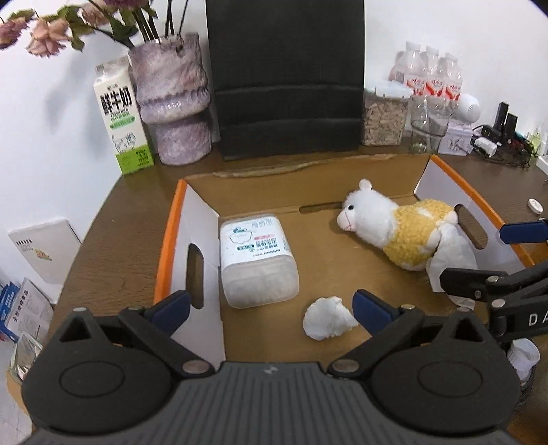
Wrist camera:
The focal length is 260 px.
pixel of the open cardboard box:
308,185
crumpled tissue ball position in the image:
325,318
